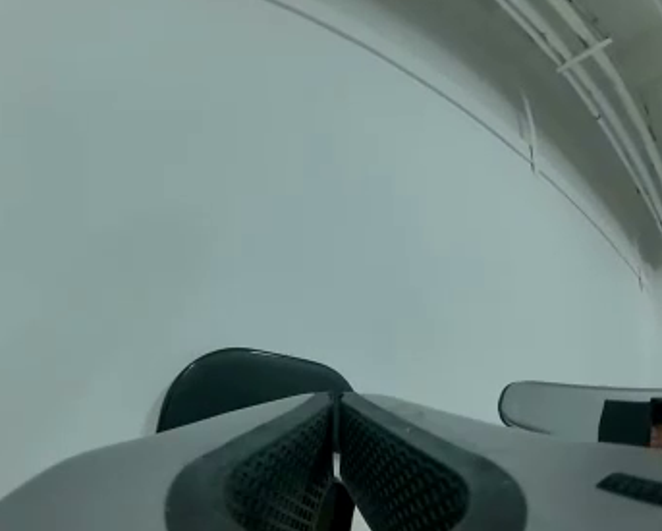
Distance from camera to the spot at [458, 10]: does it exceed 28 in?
yes
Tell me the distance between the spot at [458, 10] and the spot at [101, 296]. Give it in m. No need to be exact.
2.27 m
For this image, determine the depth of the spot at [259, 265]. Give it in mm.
623 mm
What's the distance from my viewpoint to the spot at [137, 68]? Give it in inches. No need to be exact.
22 in
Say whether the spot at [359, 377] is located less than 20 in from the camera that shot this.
no
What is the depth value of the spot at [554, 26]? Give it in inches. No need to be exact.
39 in
